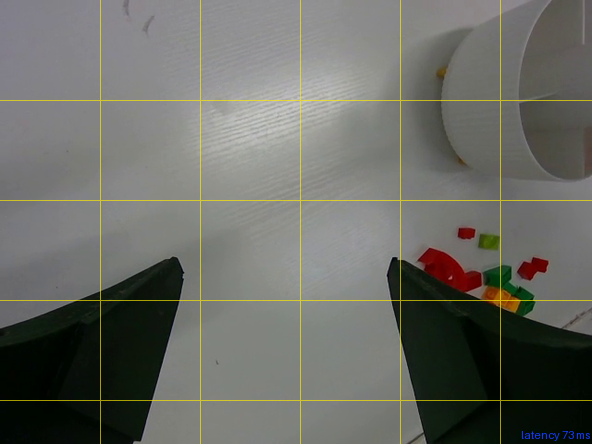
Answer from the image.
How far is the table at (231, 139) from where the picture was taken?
276 mm

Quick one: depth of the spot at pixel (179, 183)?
267 mm

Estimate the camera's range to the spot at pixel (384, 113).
323 mm

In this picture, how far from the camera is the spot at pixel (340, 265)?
332 mm

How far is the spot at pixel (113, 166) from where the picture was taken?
249 mm

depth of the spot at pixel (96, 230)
251 mm

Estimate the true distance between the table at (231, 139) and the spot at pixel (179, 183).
51 mm

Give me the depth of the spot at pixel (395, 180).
340 mm

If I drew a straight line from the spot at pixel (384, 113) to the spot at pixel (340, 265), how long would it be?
143 mm

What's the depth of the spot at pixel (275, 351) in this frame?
320 mm

